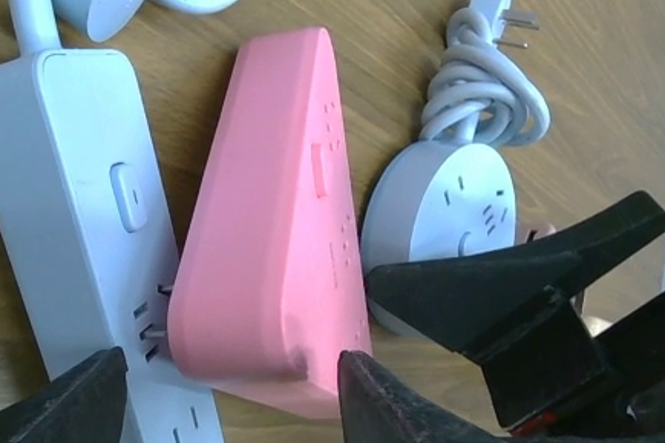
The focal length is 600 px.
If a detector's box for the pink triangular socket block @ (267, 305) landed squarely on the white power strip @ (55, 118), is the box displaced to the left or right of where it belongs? Left
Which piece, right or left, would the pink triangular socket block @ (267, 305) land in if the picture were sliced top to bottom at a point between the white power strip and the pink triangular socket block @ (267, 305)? Right
